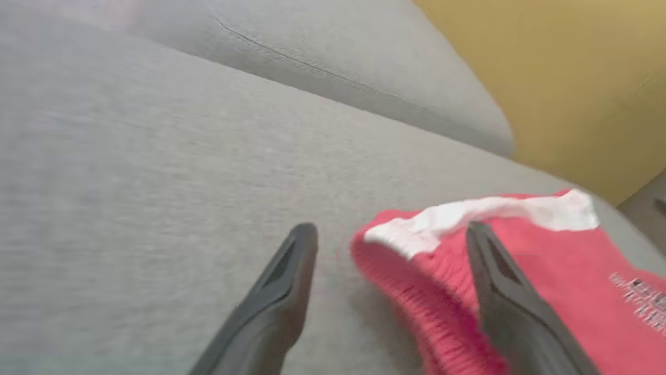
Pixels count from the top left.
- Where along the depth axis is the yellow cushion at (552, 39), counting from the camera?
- about 67.6 cm
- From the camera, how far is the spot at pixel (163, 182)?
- about 15.7 cm
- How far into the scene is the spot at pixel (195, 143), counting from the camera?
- about 18.4 cm
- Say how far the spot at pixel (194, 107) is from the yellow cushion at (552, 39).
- about 71.5 cm
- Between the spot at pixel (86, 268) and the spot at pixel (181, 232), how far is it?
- about 3.1 cm
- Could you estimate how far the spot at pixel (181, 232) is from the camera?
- about 14.4 cm
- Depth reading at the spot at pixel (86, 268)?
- about 12.1 cm
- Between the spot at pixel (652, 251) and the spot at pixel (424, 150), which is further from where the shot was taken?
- the spot at pixel (652, 251)
